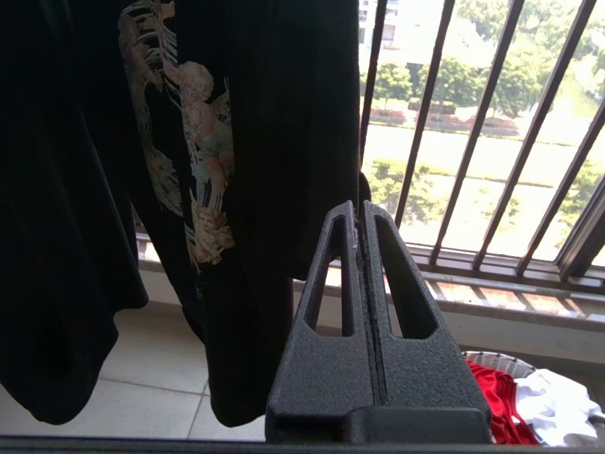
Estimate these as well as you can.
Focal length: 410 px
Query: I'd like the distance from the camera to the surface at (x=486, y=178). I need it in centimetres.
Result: 102.5 cm
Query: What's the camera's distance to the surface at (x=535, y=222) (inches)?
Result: 43.0 in
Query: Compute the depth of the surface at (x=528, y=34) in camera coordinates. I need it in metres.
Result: 0.802 m
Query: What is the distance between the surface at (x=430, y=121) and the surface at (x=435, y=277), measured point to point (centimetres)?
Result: 46.3 cm
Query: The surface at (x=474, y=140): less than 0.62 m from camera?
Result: no
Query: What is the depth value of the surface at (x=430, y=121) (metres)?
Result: 0.943 m
